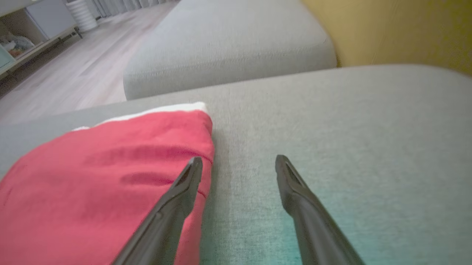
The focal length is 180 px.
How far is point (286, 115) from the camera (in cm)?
20.0
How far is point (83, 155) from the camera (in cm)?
12.4
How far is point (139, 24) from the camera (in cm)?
213.2
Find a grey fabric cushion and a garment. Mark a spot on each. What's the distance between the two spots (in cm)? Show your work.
Grey fabric cushion: at (223, 41), depth ≈ 43.5 cm
Garment: at (84, 186), depth ≈ 10.8 cm
Difference across the image ≈ 28.5 cm
Depth difference = 43.5 − 10.8 = 32.7 cm
Straight-line distance = √(difference across the image² + depth difference²) = √(28.5² + 32.7²) = 43.4 cm
